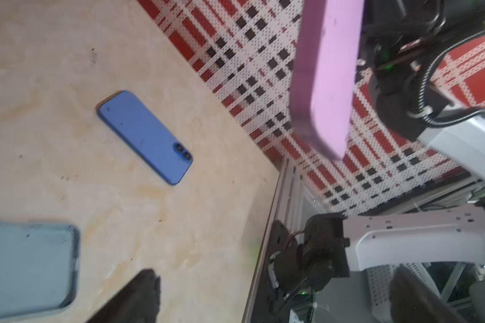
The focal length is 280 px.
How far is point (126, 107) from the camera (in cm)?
41.5
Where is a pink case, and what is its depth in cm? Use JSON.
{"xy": [325, 61], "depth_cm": 8.7}
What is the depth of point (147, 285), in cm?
8.6
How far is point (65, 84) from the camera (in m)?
0.36
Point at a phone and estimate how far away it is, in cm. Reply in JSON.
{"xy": [122, 110], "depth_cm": 40.5}
